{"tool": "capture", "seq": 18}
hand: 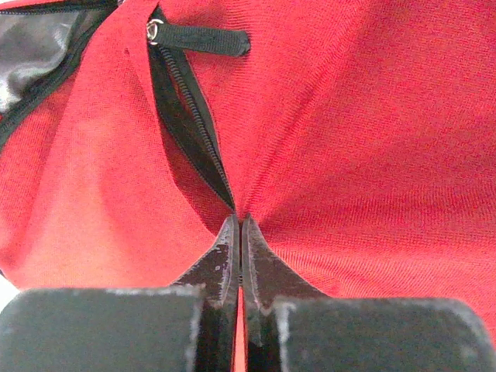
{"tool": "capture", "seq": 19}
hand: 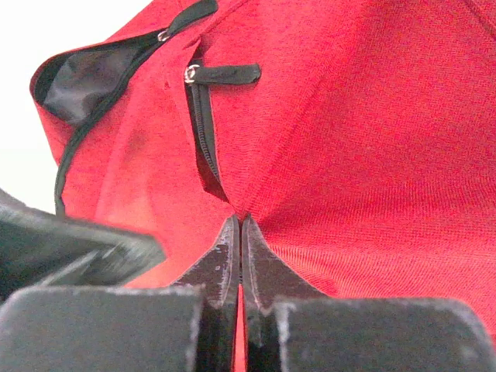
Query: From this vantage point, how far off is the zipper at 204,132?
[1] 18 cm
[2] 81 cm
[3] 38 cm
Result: [1] 18 cm
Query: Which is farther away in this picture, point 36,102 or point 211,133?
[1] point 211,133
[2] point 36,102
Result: [2] point 36,102
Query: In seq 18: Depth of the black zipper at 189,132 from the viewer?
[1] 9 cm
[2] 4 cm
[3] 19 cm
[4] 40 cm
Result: [3] 19 cm
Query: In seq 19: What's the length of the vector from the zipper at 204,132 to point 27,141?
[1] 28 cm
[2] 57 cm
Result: [1] 28 cm
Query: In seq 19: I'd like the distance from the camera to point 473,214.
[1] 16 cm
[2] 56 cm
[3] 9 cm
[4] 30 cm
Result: [1] 16 cm
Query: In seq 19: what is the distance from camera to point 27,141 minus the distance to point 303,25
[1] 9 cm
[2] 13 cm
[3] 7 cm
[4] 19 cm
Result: [4] 19 cm
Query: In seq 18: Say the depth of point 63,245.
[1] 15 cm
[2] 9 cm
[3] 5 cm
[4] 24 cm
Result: [4] 24 cm
